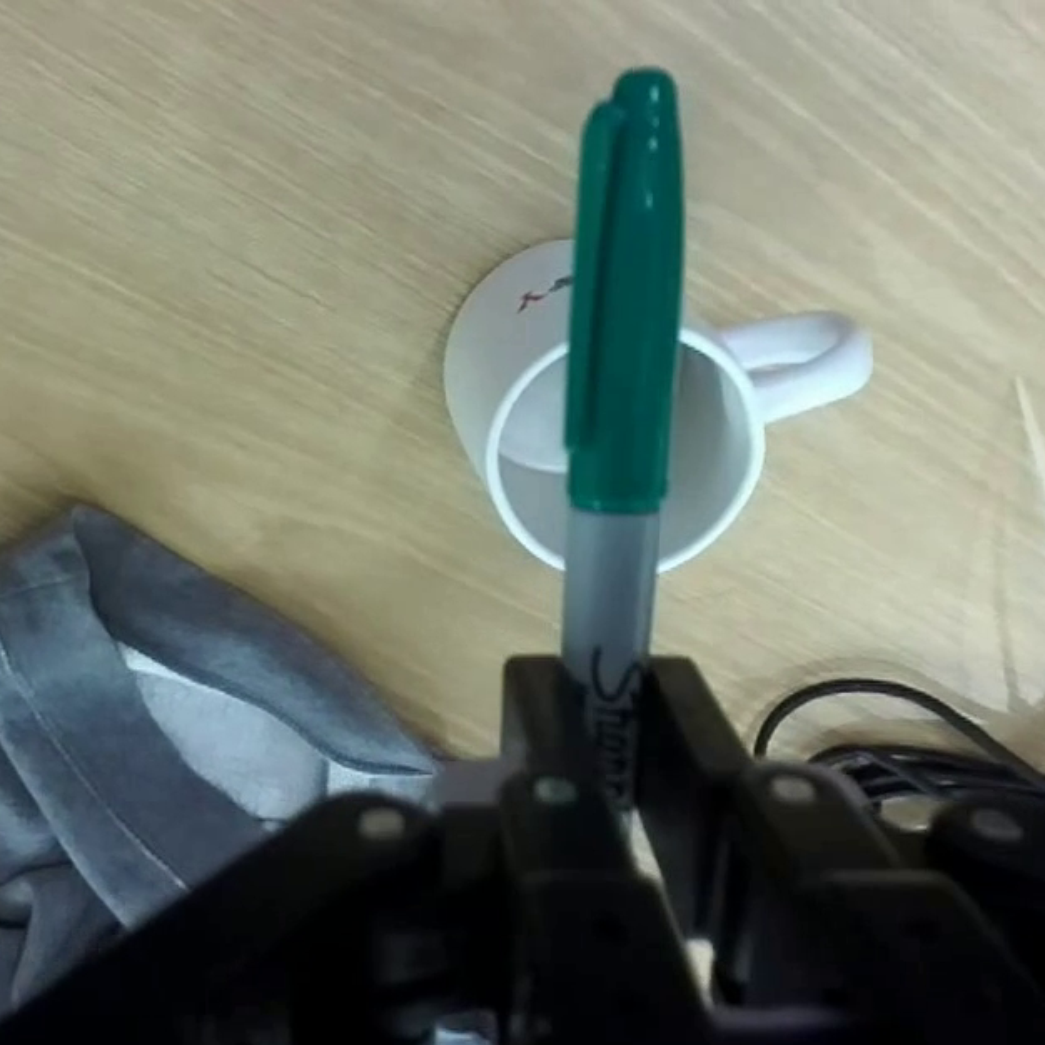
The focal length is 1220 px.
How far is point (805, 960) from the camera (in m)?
0.105
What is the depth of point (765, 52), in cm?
43.4
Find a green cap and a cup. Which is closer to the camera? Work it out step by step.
Green cap: at (628, 206), depth ≈ 14.7 cm
Cup: at (770, 369), depth ≈ 39.9 cm
Comparison: 14.7 < 39.9
Closer: green cap
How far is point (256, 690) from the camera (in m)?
0.522
